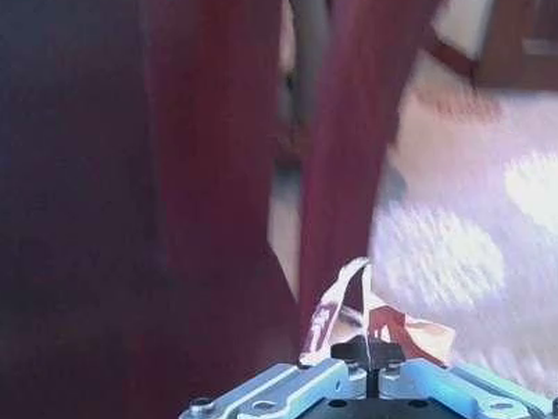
Depth of the spot at pixel (232, 21) from the viewer? (Unit: millimeters)
=> Approx. 730mm
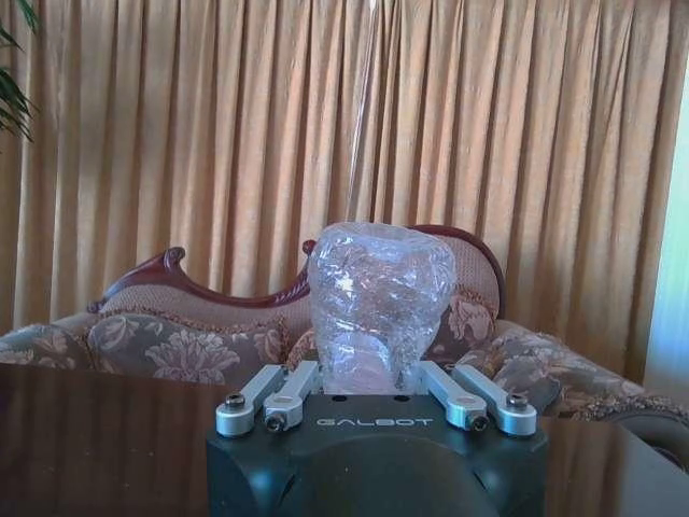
Depth of the spot at pixel (661, 335) from the viewer? (Unit: millimeters)
=> Approx. 1805mm
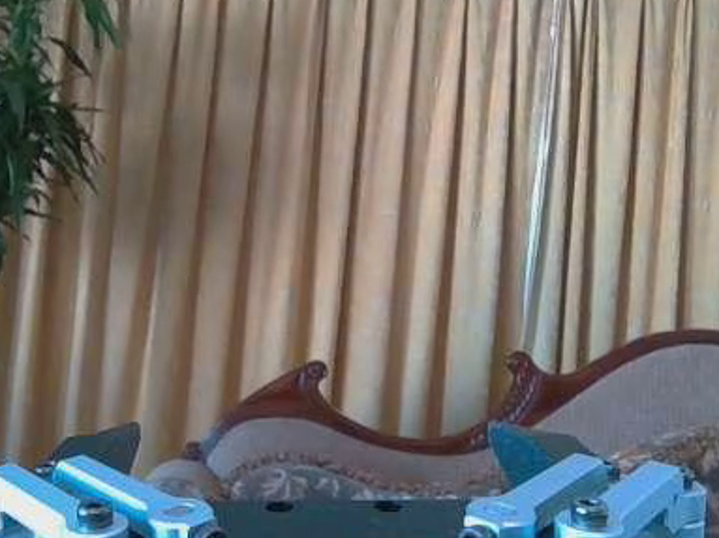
Depth of the spot at pixel (282, 240) from the viewer? (Unit: millimeters)
=> Approx. 2607mm
